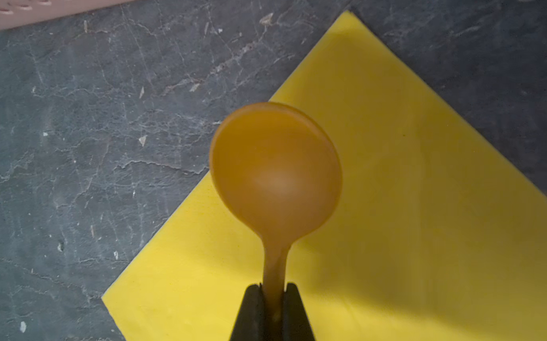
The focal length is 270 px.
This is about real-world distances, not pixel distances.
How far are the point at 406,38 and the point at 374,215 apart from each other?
0.069m

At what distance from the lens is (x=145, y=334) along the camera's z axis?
0.524 ft

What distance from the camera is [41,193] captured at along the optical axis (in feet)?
0.581

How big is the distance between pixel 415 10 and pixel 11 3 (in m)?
0.192

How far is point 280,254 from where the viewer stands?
0.089m

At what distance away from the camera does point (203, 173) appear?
0.138 m

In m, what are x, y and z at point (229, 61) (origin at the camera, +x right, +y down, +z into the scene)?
(-0.021, -0.050, 0.126)

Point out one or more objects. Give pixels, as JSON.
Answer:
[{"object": "spoon", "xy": [275, 171]}]

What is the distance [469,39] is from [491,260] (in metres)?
0.079

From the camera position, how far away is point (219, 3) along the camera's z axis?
0.124m

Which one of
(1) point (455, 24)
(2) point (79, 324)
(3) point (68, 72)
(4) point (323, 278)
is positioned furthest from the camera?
(2) point (79, 324)

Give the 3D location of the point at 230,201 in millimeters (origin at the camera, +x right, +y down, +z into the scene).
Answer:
(-14, 9, 88)

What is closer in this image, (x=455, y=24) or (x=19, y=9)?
(x=455, y=24)

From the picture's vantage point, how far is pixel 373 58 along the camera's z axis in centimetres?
10.6

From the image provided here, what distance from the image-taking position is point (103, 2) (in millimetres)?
134

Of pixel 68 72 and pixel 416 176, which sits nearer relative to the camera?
pixel 416 176

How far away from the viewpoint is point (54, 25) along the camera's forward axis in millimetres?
157

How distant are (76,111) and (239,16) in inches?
4.55
